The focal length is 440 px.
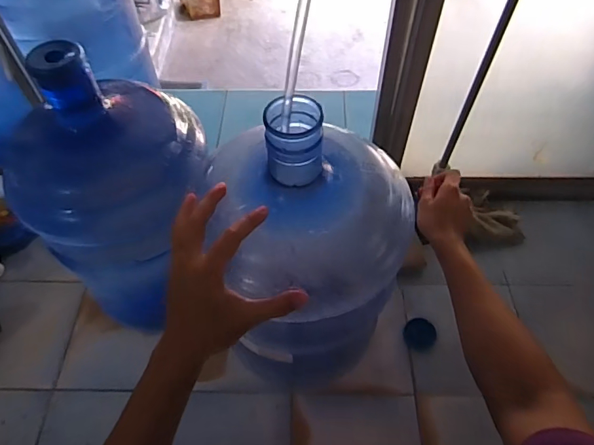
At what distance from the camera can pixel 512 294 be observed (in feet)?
2.705

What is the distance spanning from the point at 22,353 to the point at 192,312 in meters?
0.537

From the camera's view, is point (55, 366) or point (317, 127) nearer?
point (317, 127)

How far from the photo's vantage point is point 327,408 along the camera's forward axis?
2.290 feet

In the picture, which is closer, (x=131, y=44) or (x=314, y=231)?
(x=314, y=231)

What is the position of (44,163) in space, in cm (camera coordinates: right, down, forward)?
(-30.3, -7.1, 52.5)

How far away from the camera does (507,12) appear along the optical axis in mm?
513

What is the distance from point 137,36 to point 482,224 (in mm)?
753

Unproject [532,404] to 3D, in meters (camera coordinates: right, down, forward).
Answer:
(0.237, 0.183, 0.444)

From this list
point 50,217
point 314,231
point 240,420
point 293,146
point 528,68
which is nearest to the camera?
point 293,146

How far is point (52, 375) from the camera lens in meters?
0.751

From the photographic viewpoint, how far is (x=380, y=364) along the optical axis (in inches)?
29.23

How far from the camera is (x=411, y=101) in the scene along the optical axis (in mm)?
723

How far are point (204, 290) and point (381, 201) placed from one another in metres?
0.204

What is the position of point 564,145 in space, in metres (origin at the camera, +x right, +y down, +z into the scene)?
(0.499, -0.143, 0.824)

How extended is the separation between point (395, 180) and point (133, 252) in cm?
35.9

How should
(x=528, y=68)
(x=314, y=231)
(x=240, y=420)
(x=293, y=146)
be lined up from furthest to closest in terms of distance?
(x=528, y=68) > (x=240, y=420) > (x=314, y=231) > (x=293, y=146)

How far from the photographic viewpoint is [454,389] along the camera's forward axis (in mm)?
701

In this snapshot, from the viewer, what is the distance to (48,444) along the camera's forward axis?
0.684 meters

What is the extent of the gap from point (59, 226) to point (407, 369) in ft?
1.894

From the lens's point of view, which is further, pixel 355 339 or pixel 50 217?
pixel 355 339

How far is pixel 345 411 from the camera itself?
27.52 inches

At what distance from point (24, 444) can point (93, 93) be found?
0.560 metres
